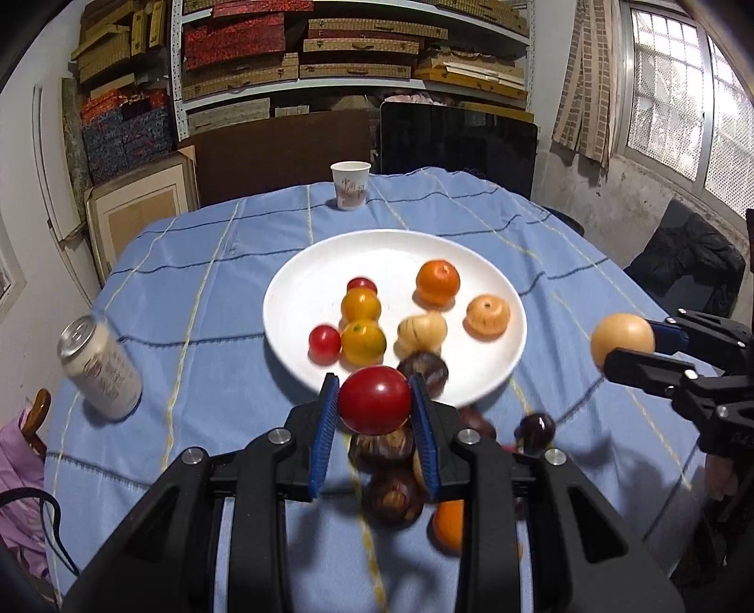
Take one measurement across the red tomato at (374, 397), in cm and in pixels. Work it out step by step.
Actual size ≈ 2.9 cm
Edges: (374, 365), (374, 435)
Size in the image = 435 − 365 = 70 px
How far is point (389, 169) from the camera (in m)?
1.254
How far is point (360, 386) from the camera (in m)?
0.109
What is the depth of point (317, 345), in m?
0.232
